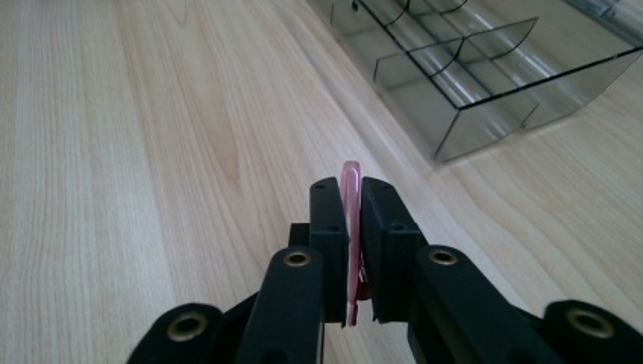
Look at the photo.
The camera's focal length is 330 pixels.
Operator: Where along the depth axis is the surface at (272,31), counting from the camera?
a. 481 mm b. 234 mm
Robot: b.
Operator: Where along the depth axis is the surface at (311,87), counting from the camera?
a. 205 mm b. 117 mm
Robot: a.
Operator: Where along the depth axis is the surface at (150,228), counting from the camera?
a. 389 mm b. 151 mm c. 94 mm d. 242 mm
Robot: b.
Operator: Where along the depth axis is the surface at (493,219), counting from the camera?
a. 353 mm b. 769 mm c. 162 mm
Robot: c.
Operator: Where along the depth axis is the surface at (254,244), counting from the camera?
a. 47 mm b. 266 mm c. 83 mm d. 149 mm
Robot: d.
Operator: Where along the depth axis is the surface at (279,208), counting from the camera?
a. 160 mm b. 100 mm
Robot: a.
